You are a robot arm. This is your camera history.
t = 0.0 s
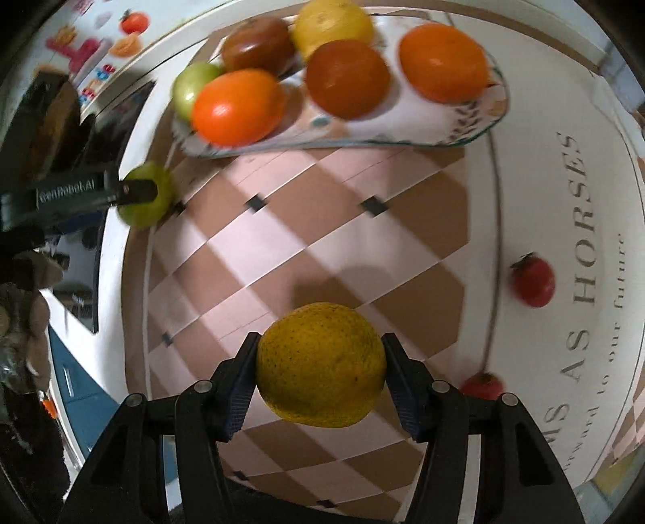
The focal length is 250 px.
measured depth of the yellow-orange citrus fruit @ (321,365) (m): 0.09
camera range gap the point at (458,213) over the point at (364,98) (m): 0.02
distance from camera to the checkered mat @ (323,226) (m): 0.16
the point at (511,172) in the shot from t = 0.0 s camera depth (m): 0.13
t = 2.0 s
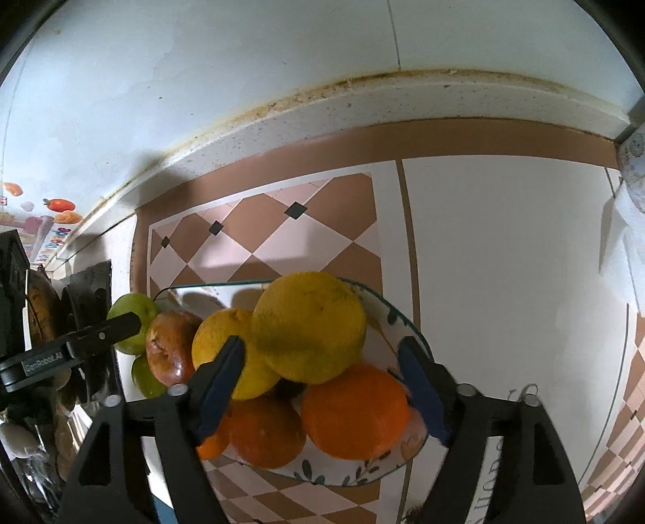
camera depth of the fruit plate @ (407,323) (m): 0.13
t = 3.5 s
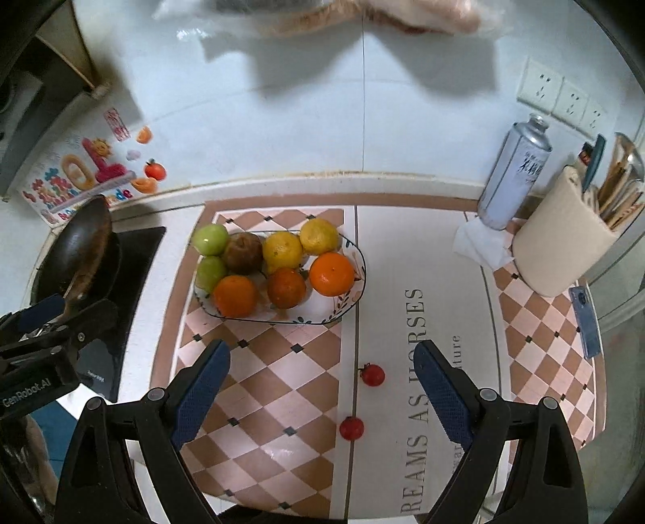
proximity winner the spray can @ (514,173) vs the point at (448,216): spray can @ (514,173)
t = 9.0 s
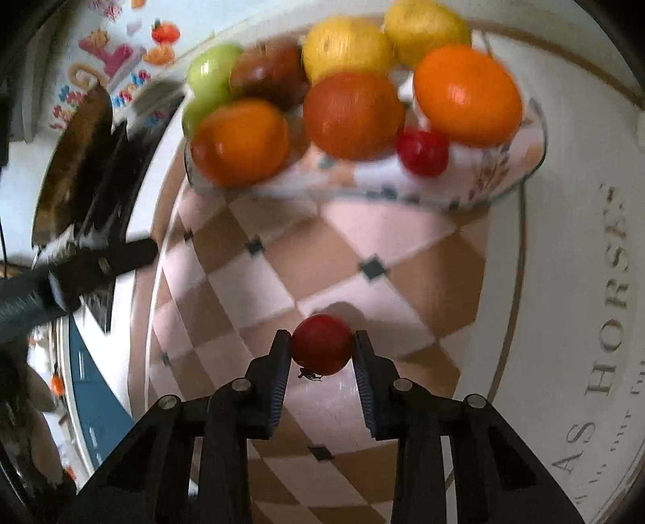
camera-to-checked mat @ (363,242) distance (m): 0.14
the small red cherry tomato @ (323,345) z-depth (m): 0.12
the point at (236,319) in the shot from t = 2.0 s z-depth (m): 0.14
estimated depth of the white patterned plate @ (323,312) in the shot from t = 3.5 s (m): 0.35
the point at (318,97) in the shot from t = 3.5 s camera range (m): 0.31
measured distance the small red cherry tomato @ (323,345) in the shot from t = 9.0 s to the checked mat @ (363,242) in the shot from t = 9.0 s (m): 0.06
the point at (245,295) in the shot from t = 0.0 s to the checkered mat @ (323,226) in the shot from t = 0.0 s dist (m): 0.07
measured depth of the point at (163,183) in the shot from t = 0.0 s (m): 0.17
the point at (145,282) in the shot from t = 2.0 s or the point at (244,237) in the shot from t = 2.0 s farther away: point at (145,282) in the shot from t = 2.0 s
